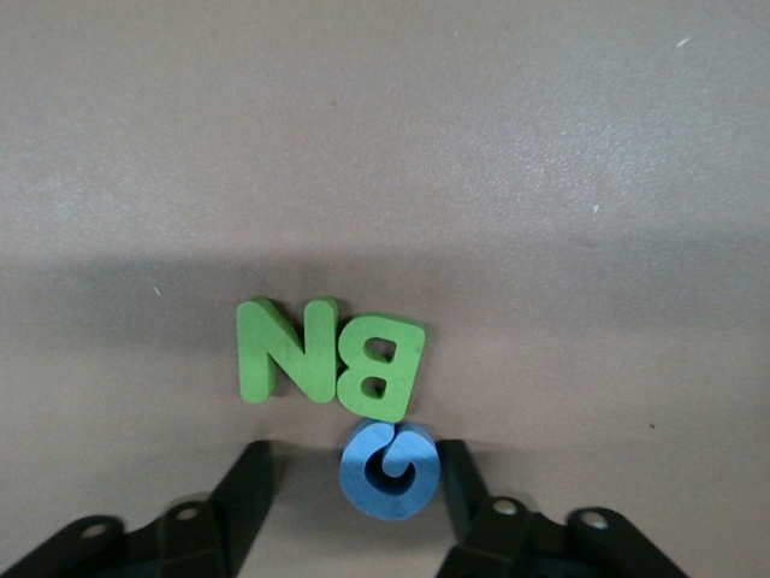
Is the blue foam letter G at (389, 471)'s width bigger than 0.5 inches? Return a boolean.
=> true
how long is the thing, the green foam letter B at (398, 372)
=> Tip to tip, the green foam letter B at (398, 372) measures about 1.2 inches.
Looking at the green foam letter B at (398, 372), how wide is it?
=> The green foam letter B at (398, 372) measures 0.9 inches across.
